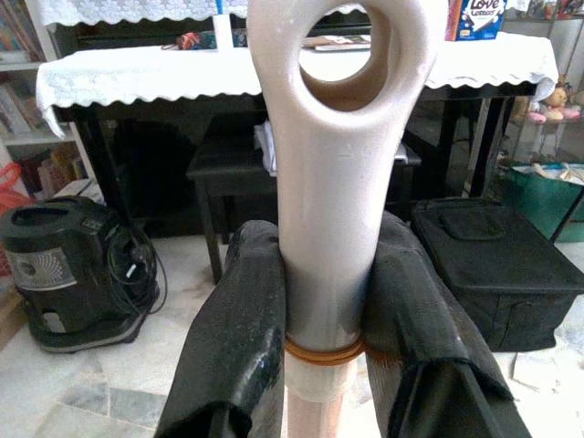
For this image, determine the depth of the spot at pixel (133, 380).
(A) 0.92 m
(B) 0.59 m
(A) 0.92 m

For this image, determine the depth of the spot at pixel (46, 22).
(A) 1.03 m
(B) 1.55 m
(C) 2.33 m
(A) 1.03 m

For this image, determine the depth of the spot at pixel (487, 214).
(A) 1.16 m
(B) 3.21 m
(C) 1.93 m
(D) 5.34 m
(A) 1.16 m

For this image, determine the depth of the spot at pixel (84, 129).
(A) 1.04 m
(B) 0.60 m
(A) 1.04 m

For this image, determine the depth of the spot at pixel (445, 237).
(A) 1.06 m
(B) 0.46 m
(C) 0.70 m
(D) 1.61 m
(A) 1.06 m

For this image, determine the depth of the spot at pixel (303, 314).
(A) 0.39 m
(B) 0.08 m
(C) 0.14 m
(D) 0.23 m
(B) 0.08 m

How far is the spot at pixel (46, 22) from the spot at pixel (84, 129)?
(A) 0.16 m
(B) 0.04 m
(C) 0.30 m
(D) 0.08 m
(C) 0.30 m

